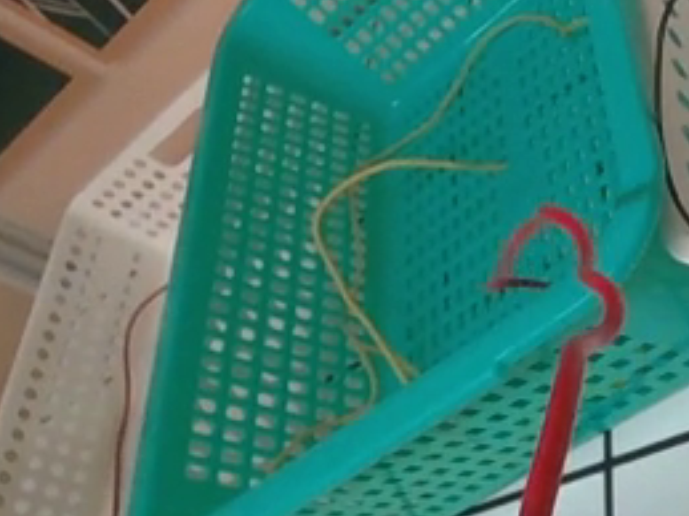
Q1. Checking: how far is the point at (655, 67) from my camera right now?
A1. 31 centimeters.

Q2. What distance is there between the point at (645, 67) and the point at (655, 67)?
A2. 1 centimeter.

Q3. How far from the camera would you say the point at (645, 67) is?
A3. 30 centimeters.

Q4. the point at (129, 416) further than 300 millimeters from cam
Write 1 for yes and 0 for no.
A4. 1

